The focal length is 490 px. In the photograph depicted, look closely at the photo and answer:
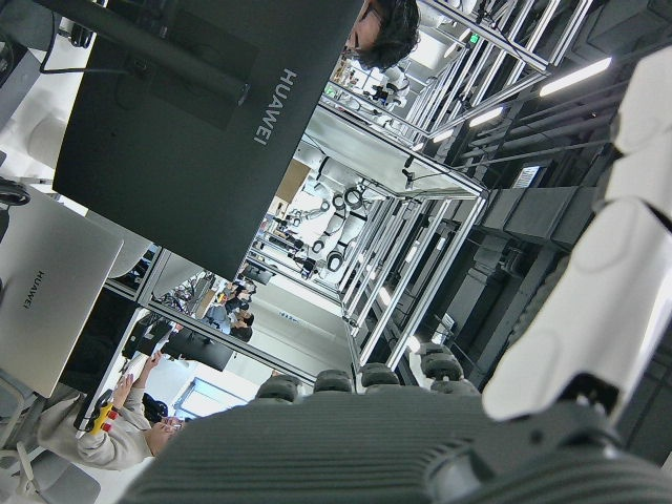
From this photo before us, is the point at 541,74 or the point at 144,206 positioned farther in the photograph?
the point at 541,74

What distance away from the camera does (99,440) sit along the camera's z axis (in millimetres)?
2369

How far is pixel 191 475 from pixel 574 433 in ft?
0.23

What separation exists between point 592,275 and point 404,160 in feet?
7.49

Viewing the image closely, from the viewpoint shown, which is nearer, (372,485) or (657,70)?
(372,485)

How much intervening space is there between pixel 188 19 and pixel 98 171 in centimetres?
25.9

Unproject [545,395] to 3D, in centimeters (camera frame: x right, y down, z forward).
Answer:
(3.9, 2.6, 9.1)

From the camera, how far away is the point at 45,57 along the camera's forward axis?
684mm

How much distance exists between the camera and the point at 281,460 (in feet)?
0.31

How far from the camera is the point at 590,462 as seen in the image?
7.9cm

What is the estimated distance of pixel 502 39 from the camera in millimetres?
2153

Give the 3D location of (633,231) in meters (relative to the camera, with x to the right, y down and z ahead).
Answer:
(0.059, -0.005, 0.097)

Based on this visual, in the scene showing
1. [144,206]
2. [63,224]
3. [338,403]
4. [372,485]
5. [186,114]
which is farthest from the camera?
[63,224]

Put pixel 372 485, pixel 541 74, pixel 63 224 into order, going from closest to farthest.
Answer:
pixel 372 485
pixel 63 224
pixel 541 74

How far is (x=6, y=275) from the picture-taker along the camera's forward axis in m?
0.86

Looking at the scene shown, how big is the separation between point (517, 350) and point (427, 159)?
7.101 ft

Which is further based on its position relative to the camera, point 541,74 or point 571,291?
point 541,74

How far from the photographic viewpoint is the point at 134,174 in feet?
2.35

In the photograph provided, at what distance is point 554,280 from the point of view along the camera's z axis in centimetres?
10.4

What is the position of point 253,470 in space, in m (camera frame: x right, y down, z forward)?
(-0.016, 0.040, 0.091)

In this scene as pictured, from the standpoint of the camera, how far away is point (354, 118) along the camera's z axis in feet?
7.05

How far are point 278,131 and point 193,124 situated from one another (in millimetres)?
121

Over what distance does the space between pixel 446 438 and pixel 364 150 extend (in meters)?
2.55
